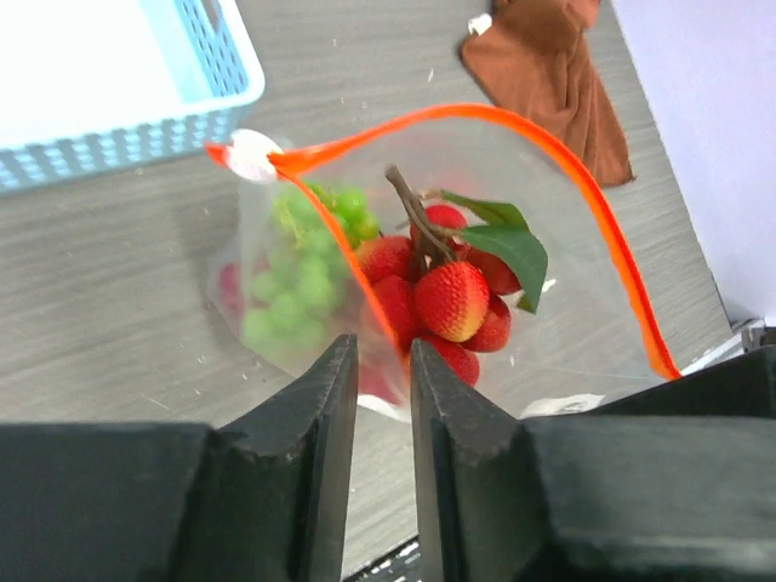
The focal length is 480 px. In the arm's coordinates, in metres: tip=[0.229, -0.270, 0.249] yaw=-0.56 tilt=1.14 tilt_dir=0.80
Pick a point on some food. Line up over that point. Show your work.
Food: at (454, 294)
Spot straight below the gripper: (250, 374)
Gap right in the picture ≈ 0.059 m
Gap up in the picture ≈ 0.032 m
Picture right, in the arm's axes = (cos(yaw), sin(yaw)) = (cos(-0.56), sin(-0.56)) = (0.847, -0.531)
Picture up, in the arm's axes = (-sin(yaw), cos(yaw)) = (0.531, 0.847)
Move = gap right × picture right + gap up × picture up = 0.059 × (0.847, -0.531) + 0.032 × (0.531, 0.847) = (0.067, -0.004) m
New position = tip + move = (0.229, -0.270) + (0.067, -0.004) = (0.296, -0.274) m
Length of the move = √(0.067² + (-0.004)²) = 0.067 m
Lined up before the move (within 0.02 m)? 0.067 ≥ 0.02, so no
